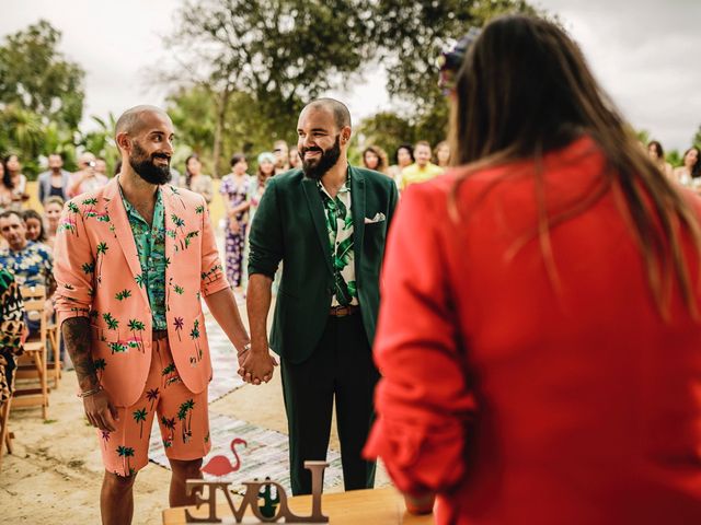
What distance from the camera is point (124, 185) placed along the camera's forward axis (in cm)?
274

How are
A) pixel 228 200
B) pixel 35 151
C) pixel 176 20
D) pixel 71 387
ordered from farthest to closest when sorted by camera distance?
pixel 176 20
pixel 35 151
pixel 228 200
pixel 71 387

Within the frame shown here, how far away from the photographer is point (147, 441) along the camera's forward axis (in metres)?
2.72

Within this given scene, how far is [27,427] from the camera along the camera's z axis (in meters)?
5.01

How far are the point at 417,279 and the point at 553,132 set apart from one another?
35 centimetres

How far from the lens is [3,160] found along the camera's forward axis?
9859mm

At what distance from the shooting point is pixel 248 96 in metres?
22.6

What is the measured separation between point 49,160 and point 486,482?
10665mm

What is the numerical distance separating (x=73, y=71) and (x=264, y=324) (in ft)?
121

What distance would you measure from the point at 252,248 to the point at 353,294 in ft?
1.75

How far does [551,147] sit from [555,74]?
0.15 metres

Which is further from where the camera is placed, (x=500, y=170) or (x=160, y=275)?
(x=160, y=275)

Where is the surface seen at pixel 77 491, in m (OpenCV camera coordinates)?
(-1.73, 1.45, 3.92)

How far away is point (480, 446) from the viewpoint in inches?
43.6

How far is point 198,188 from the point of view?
404 inches

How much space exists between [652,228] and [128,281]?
84.6 inches

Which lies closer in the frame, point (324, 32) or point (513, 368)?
point (513, 368)

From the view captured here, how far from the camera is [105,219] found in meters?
2.61

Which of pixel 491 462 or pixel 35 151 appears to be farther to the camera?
pixel 35 151

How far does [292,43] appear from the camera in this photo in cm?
2141

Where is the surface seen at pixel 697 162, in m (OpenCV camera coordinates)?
(5.91, -1.71, 10.59)

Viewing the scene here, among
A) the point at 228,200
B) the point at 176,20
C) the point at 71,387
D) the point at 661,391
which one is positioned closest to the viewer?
the point at 661,391

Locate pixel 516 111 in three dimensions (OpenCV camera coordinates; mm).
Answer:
(296, -270, 1107)
